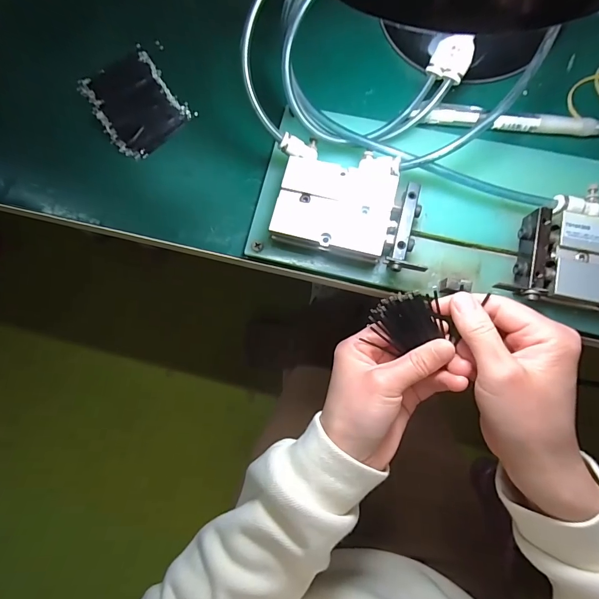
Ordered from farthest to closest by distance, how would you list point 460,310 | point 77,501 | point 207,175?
1. point 77,501
2. point 207,175
3. point 460,310

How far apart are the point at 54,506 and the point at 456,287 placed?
1504 millimetres

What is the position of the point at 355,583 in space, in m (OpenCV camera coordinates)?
(0.048, 0.243, 0.307)

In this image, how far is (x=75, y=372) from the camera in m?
1.372

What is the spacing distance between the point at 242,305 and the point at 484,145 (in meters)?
0.808

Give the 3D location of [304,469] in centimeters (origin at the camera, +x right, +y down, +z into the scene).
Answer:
(0.3, 11.0, 23.2)

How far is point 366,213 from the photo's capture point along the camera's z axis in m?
0.233

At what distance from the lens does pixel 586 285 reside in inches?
8.46

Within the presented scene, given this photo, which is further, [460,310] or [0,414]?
[0,414]

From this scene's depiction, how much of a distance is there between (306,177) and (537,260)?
0.154 m

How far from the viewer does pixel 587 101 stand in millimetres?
268

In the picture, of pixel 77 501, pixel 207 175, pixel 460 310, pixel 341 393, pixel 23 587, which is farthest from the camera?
pixel 77 501

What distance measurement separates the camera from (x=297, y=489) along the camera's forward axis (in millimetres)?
226

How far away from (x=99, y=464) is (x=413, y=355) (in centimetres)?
146.5

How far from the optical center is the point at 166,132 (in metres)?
0.279

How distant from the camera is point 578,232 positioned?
219 millimetres

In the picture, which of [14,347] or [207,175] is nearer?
[207,175]

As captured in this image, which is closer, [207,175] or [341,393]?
[341,393]

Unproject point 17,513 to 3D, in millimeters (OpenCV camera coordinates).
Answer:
(-892, 677, 1132)

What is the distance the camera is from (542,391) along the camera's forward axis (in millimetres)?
193

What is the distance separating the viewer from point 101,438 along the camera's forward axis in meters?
1.403

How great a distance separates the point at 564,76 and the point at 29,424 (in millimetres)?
1546

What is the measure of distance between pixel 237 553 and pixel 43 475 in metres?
1.344
